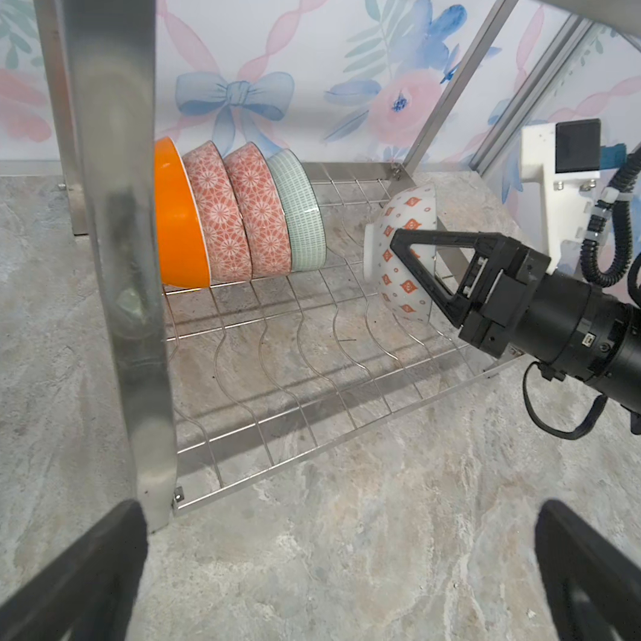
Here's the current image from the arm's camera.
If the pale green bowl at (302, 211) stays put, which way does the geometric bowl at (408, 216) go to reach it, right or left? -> Left.
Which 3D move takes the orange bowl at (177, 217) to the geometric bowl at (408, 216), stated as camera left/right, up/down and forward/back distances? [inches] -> Right by 6.6 inches, up by 0.2 inches, forward by 1.1 inches.
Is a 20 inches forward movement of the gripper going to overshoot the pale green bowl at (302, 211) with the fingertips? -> Yes.
